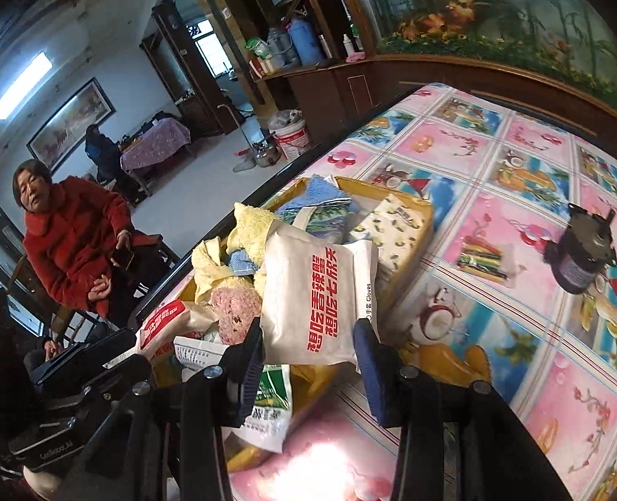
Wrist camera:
Query: Is the surface at <371, 288> in excess of 10 in from the lens?
Result: no
Query: please estimate depth for the surface at <265, 443>
Result: 4.8 in
Query: Which is closer to the camera if you compare the surface at <214, 89> and the surface at <473, 157>?
Result: the surface at <473, 157>
Query: Pick the farther one: the surface at <334, 115> or the surface at <281, 293>.
Result: the surface at <334, 115>
Query: what is distance of the surface at <274, 462> to the camera
Result: 6.0 in
